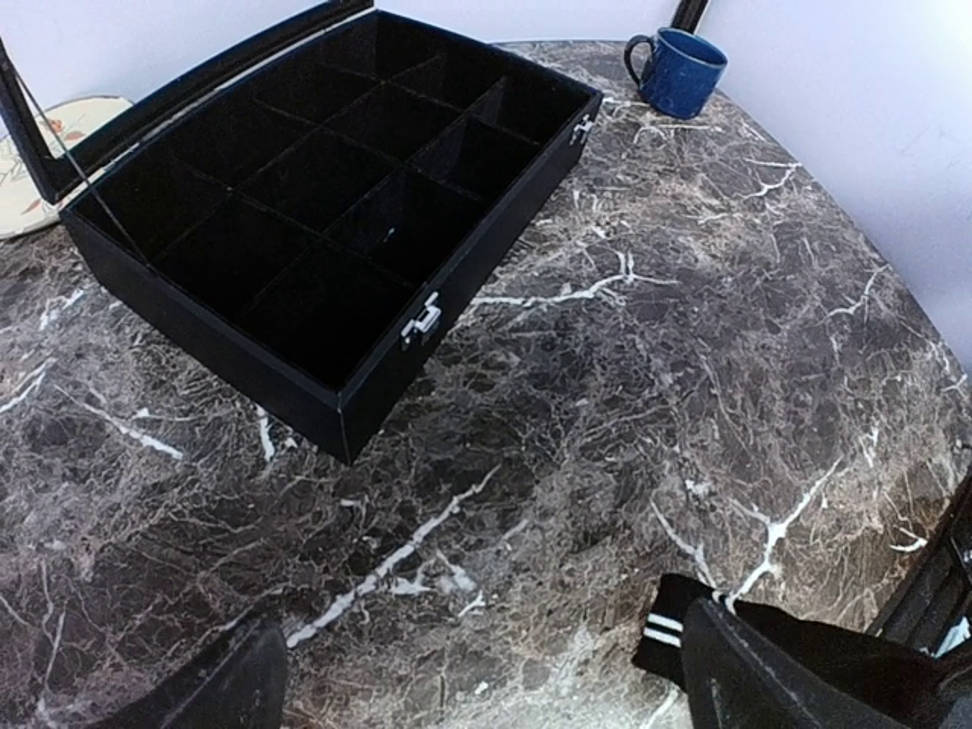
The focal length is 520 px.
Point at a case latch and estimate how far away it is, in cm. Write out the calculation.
Location: (422, 325)
Endpoints: (403, 349), (437, 307)
Size in the image = sqrt((437 - 403)^2 + (349 - 307)^2) = 54 px
True size ≈ 2.6 cm
Distance from the camera = focal length * true size / size in the image = 520 * 2.6 / 54 = 25.0 cm
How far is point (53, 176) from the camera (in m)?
0.239
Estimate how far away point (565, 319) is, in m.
0.359
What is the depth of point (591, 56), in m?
0.589
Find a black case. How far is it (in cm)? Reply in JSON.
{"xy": [319, 193], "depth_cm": 35.1}
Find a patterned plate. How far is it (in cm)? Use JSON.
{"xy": [76, 125], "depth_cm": 37.8}
